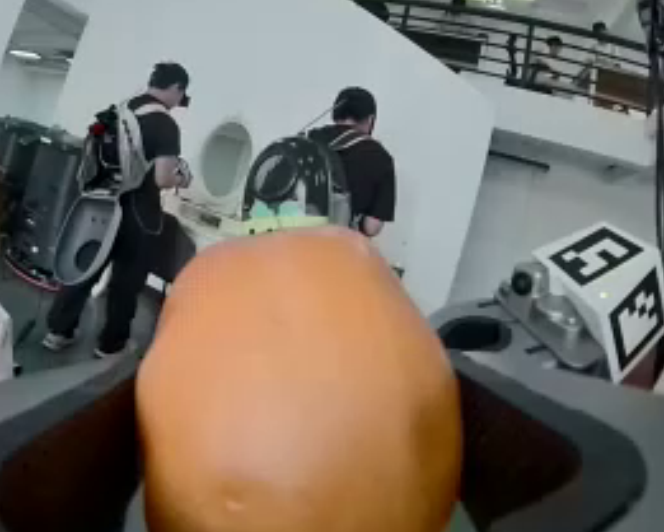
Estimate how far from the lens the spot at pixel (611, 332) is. ~204mm.
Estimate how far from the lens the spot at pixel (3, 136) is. ~2370mm.
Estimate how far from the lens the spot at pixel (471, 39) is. ~3716mm.
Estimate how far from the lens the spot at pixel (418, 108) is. ~2340mm.
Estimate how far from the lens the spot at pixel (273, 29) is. ~2513mm.
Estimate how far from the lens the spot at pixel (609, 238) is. ~244mm.
